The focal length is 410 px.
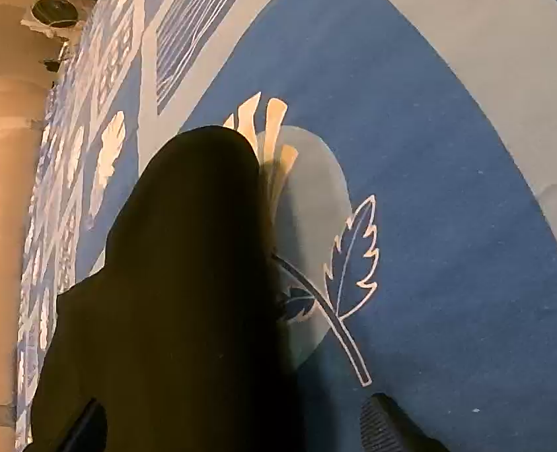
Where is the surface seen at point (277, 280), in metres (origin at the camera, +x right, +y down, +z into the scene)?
(0.000, 0.021, 0.158)

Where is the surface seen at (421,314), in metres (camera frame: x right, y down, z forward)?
(0.040, 0.023, 0.105)

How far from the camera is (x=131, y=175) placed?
1.162 feet

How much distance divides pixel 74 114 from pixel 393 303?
39.02 inches

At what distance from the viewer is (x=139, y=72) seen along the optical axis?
0.42 meters

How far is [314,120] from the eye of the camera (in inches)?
6.30

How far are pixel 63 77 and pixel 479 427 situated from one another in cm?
207.1

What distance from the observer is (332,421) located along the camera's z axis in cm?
11.9

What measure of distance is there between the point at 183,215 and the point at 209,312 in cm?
4.1

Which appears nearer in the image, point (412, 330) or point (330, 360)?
point (412, 330)

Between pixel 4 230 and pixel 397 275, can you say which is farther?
pixel 4 230

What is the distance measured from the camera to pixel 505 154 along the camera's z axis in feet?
0.31

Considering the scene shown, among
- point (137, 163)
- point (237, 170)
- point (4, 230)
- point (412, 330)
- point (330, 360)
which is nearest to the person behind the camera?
point (412, 330)

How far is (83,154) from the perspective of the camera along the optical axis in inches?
25.20

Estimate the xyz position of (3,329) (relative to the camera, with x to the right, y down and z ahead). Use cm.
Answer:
(-92.3, 32.0, 110.6)

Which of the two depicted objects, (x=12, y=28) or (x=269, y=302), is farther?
(x=12, y=28)

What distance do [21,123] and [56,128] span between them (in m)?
0.41

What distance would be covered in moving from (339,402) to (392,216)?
0.06m

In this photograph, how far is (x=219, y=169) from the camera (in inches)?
6.18

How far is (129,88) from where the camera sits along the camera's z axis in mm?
454

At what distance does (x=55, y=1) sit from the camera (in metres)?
2.27

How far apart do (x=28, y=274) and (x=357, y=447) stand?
1.37m

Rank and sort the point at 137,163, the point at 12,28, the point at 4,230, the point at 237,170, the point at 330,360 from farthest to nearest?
1. the point at 12,28
2. the point at 4,230
3. the point at 137,163
4. the point at 237,170
5. the point at 330,360
